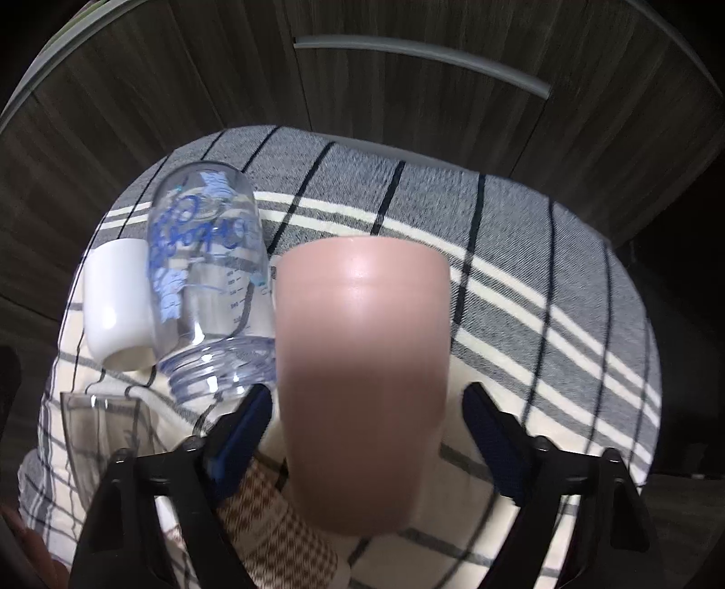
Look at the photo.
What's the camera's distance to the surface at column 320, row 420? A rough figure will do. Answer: The depth is 9 centimetres.
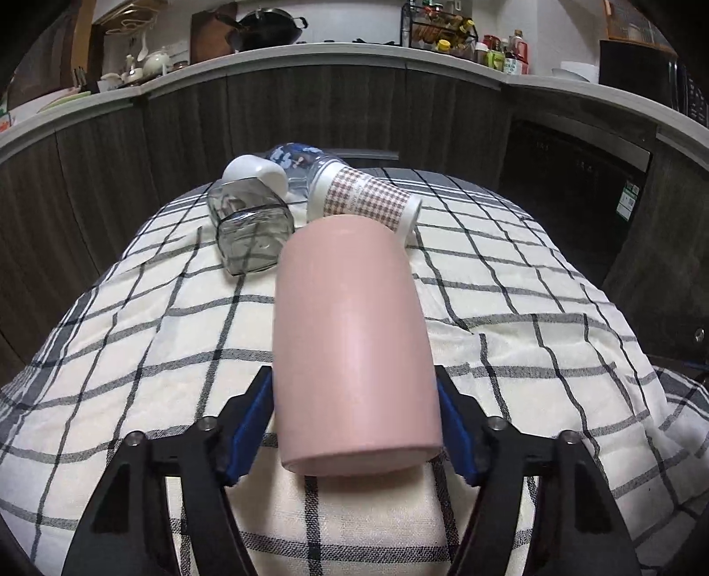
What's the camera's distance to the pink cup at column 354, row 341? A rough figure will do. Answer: The depth is 9 centimetres.
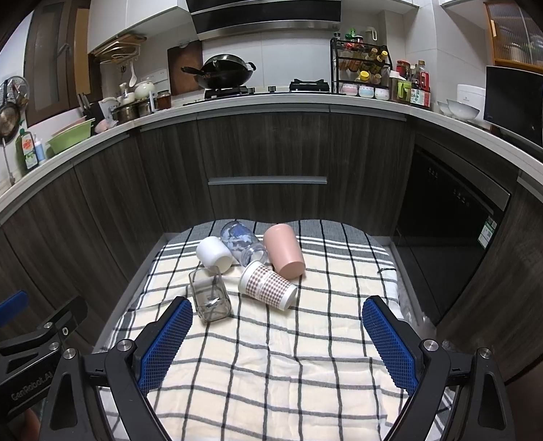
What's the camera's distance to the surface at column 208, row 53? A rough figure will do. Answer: The depth is 119 centimetres.
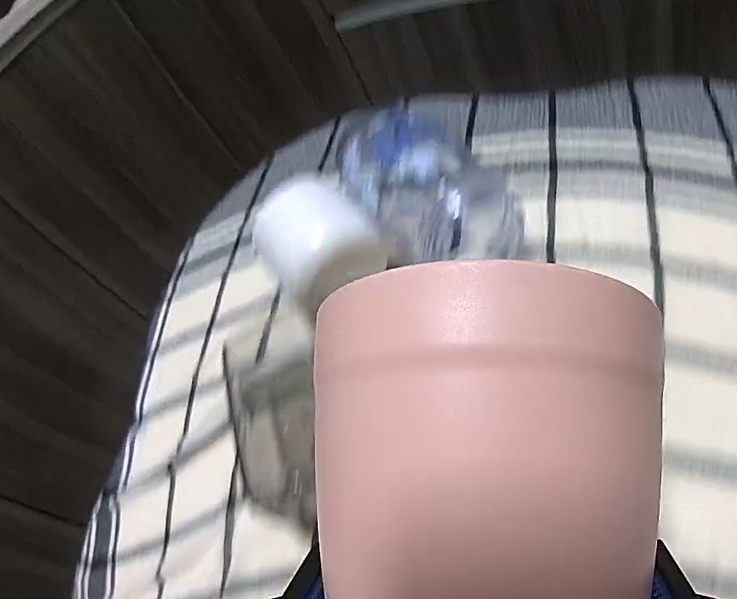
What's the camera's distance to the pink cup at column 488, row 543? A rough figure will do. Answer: The depth is 7 centimetres.
